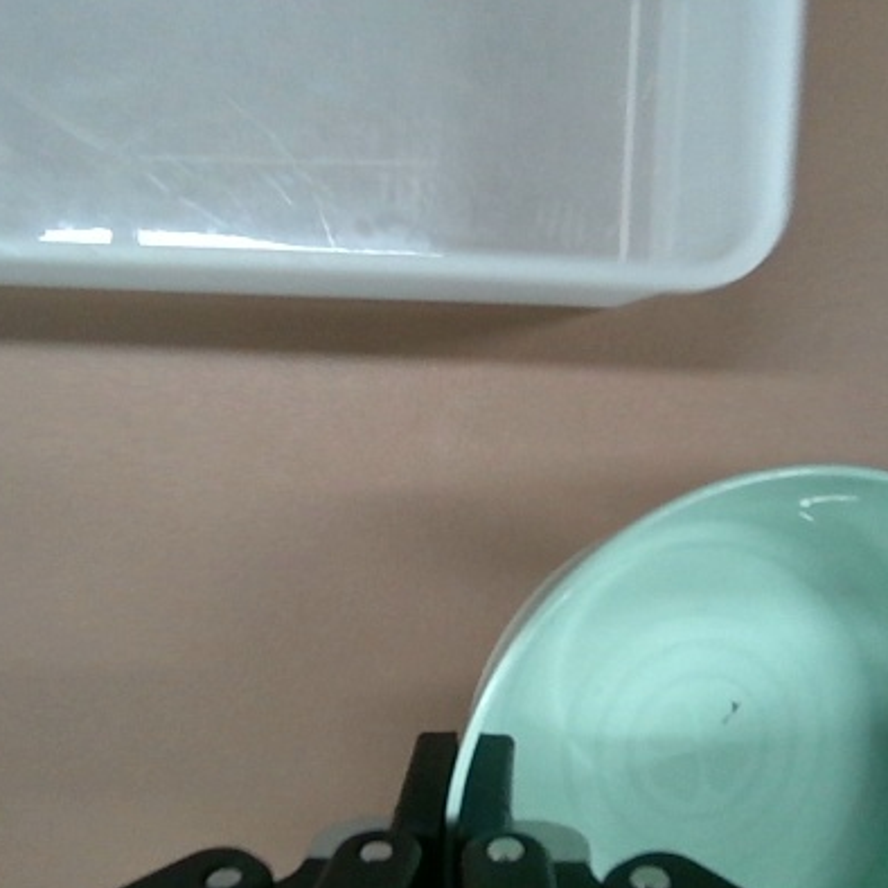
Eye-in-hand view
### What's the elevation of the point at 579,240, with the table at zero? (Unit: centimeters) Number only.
0.0

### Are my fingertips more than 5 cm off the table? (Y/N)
Y.

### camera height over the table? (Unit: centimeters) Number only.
24.9

